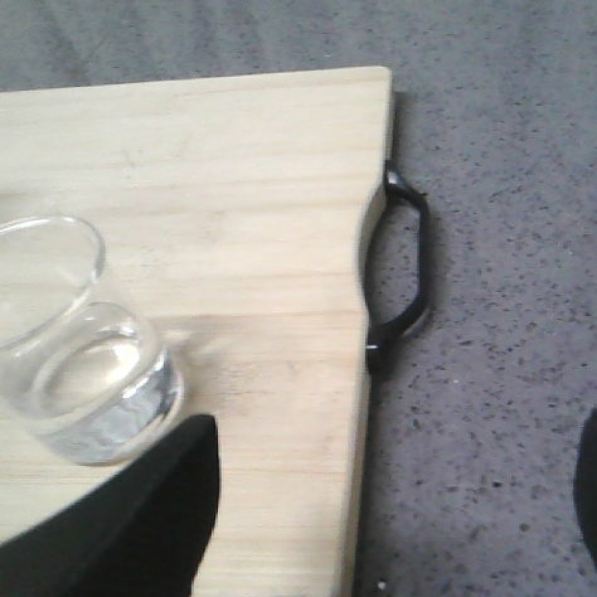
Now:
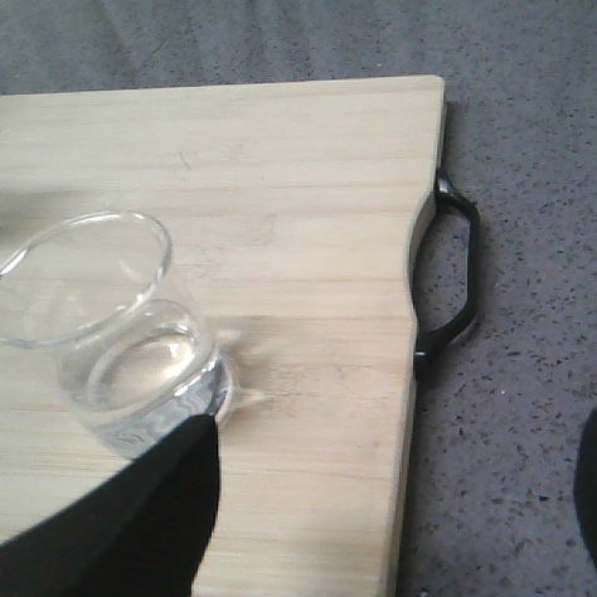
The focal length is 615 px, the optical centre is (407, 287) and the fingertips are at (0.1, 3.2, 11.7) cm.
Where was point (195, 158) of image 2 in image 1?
[140, 156]
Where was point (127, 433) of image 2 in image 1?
[75, 439]
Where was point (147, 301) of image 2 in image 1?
[84, 305]
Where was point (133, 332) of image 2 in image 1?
[75, 336]
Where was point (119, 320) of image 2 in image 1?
[56, 325]
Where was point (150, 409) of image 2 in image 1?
[98, 414]
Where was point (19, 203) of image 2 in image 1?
out of view
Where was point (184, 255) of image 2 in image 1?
[130, 255]
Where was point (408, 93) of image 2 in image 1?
[356, 85]
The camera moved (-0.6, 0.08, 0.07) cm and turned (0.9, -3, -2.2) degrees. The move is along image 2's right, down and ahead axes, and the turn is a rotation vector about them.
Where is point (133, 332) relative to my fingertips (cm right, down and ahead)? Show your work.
Match in image 1: (75, 336)
Lens distortion: small
Without the rotation = (75, 336) rotated by (-0.9, 3, 2.2) degrees = (113, 332)
Disparity in x = 113 − 133 = -20 px
Pixels from centre = 113 − 407 = -294 px
Depth = (focal length × move right − pixels from centre × move ahead) ÷ disparity = (615 × (-0.6) − (-294) × 0.07) ÷ (-20) = (-369 − (-20.58)) ÷ (-20) = -348.42 ÷ (-20) = 17.4 cm
Right of the camera = (x − centre x) × depth ÷ focal length = (133 − 407) × 17.4 ÷ 615 = -7.8 cm
Down from the camera = (y − centre y) × depth ÷ focal length = (332 − 287) × 17.4 ÷ 615 = 1.3 cm
From the fingertips = (right, down, depth) − fingertips = (-7.8, 1.3, 17.4) − (0.1, 3.2, 11.7) = (-7.9, -1.9, 5.7) cm
Would closing now pinch that exact spot? no
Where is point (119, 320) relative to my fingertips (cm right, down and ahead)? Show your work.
Match in image 1: (56, 325)
Lens distortion: small, but the point shifts too little to triangulate reliably
Depth by eye ≈ 15.2 cm
Right of the camera = (x − centre x) × depth ÷ focal length = (119 − 407) × 15.2 ÷ 615 = -7.1 cm
Down from the camera = (y − centre y) × depth ÷ focal length = (320 − 287) × 15.2 ÷ 615 = 0.8 cm
From the fingertips = (right, down, depth) − fingertips = (-7.1, 0.8, 15.2) − (0.1, 3.2, 11.7) = (-7.2, -2.4, 3.5) cm
Would closing now pinch that exact spot? no
